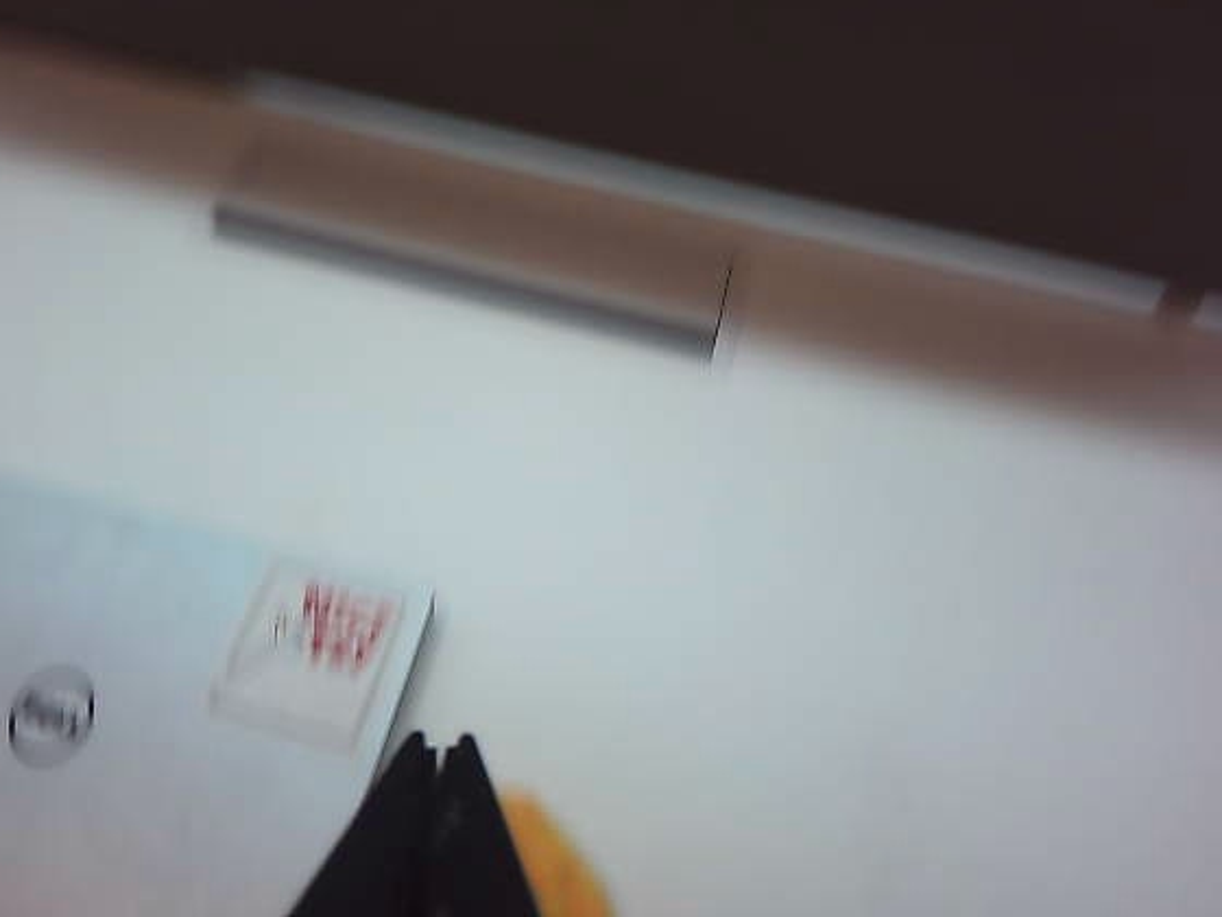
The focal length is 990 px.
What is the depth value of the dark oval logo? A rough figure will do. Say it as you would aloud.
four hundred eighty-nine millimetres

the dark oval logo broader than 20 millimetres
yes

